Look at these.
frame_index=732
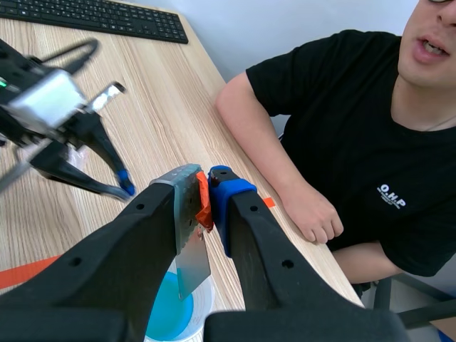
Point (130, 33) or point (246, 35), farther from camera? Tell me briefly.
point (246, 35)
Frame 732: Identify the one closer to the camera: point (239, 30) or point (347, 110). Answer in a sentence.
The closer one is point (347, 110).
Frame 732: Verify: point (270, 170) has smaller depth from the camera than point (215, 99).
Yes
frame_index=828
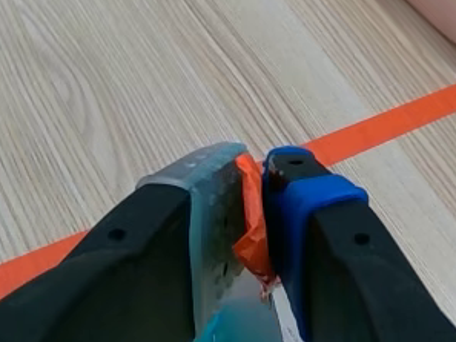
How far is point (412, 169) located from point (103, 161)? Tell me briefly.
Somewhere around 0.182 metres.
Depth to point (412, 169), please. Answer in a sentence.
I'd say 0.362 metres.
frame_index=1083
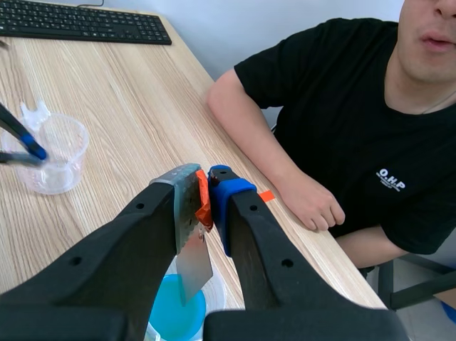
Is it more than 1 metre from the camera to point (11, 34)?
No
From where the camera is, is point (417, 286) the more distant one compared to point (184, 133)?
Yes
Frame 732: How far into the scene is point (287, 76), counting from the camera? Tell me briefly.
Looks like 0.567 metres.
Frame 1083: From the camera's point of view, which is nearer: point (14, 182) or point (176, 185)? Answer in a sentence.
It's point (176, 185).
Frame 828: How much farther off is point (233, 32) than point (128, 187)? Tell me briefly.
Just about 0.072 metres.
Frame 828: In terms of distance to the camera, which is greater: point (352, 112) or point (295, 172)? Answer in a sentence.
I'd go with point (352, 112).
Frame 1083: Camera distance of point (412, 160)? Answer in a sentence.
Its depth is about 0.511 metres.
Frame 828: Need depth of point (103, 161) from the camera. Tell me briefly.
Estimated at 0.338 metres.
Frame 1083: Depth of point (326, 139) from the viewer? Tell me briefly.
Maybe 0.580 metres.
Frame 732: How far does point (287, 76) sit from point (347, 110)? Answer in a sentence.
I'd say 0.138 metres.
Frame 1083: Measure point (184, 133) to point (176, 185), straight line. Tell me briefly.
Roughly 0.473 metres in a straight line.
